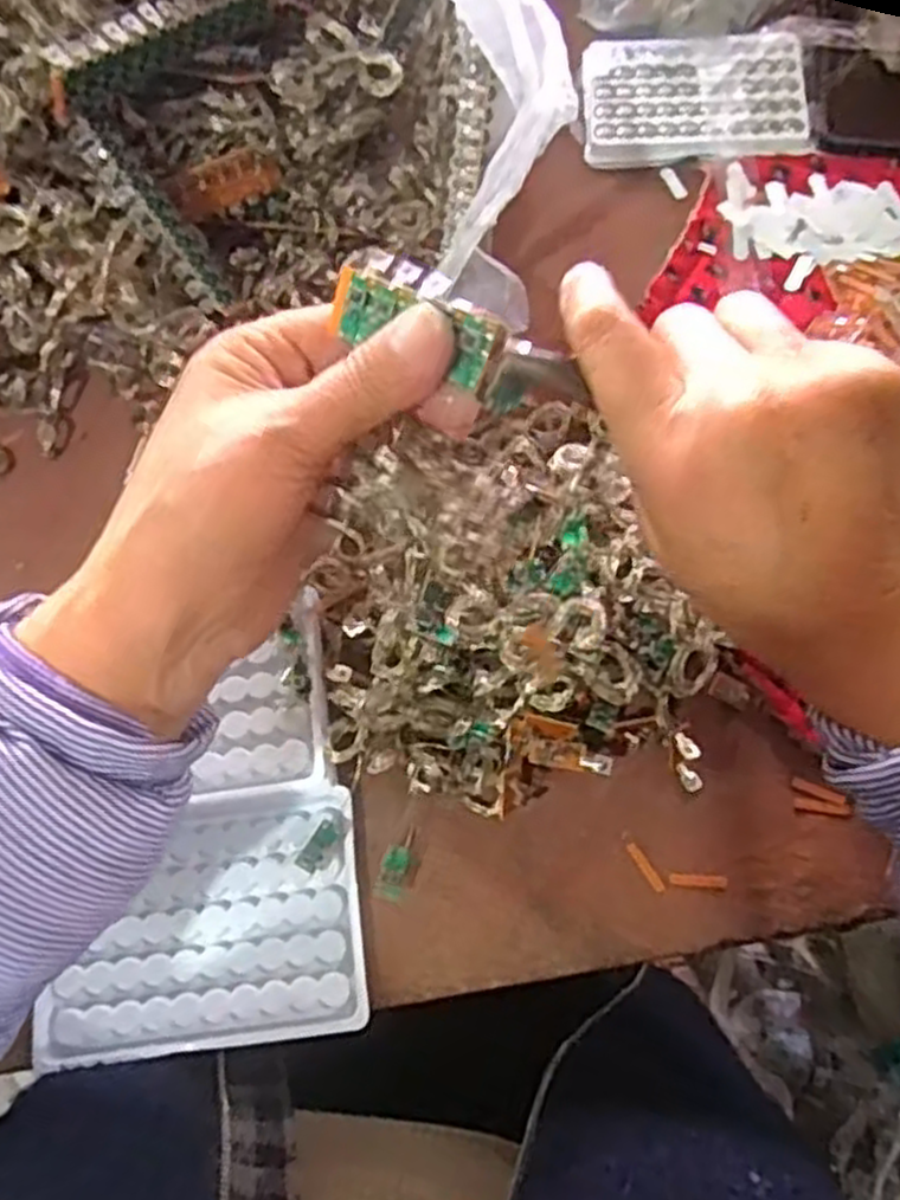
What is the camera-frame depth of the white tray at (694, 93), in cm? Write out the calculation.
Edge pixels: (581, 105), (805, 93)
Real size across the view ~ 13.1 cm
Size in pixels = sqrt((805 - 581)**2 + (105 - 93)**2) = 224 px
Focal length ~ 910 px
Distance = focal length * real size / size in pixels = 910 * 13.1 / 224 = 53.2 cm
